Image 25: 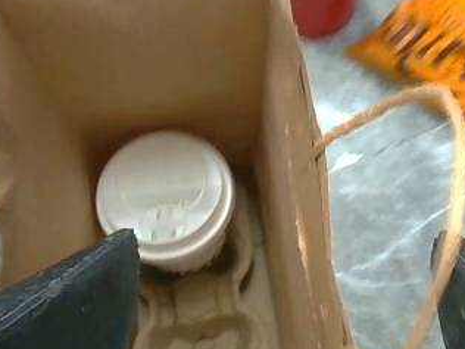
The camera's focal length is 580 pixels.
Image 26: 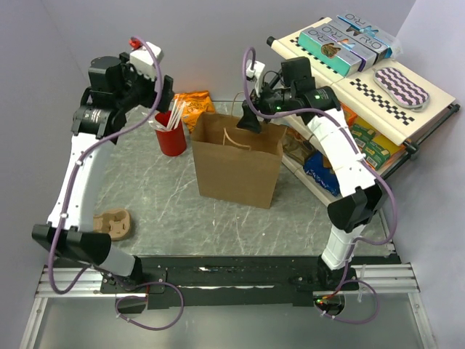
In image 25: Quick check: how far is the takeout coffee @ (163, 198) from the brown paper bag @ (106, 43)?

12.6 cm

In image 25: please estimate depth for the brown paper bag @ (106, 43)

28.1 cm

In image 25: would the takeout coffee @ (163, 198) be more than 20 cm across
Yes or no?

no

